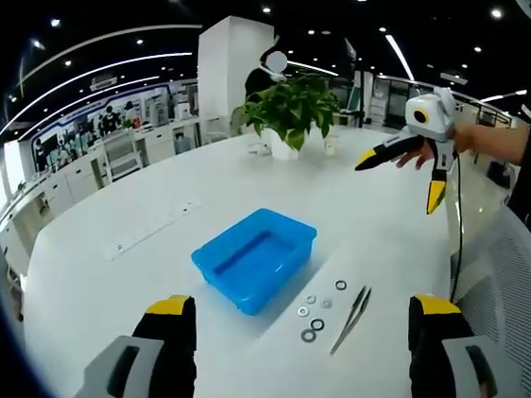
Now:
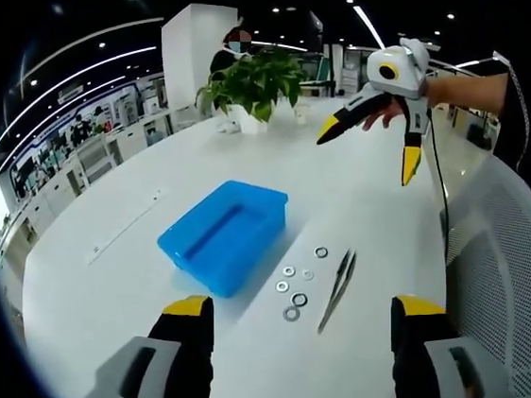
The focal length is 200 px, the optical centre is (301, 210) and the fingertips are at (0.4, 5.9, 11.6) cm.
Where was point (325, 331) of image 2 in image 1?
[337, 354]
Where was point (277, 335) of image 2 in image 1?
[294, 353]
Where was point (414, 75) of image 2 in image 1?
[442, 119]
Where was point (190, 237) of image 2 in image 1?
[221, 255]
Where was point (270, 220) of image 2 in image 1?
[297, 252]
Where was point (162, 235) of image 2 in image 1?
[197, 250]
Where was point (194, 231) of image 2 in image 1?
[226, 250]
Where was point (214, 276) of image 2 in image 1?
[242, 294]
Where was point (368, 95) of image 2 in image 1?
[404, 136]
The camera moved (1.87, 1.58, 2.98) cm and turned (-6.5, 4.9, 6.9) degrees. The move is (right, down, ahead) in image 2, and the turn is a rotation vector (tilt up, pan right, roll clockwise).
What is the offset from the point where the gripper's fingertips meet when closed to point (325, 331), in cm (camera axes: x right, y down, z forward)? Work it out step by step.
Match in image 1: (337, 354)
Lens distortion: too large to triangulate
Depth ≈ 18.2 cm
Right of the camera ≈ 2.5 cm
Down from the camera ≈ 12.8 cm
From the fingertips = (right, down, depth) - fingertips = (2.5, 12.8, 18.2) - (0.4, 5.9, 11.6) = (2.1, 6.9, 6.6) cm
Would closing now pinch that exact spot? no
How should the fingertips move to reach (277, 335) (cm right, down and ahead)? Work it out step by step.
Match in image 1: (294, 353)
Lens distortion: too large to triangulate
Depth ≈ 18.0 cm
Right of the camera ≈ -2.6 cm
Down from the camera ≈ 13.2 cm
From the fingertips = (right, down, depth) - fingertips = (-2.6, 13.2, 18.0) - (0.4, 5.9, 11.6) = (-3.0, 7.3, 6.4) cm
Would closing now pinch that exact spot? no
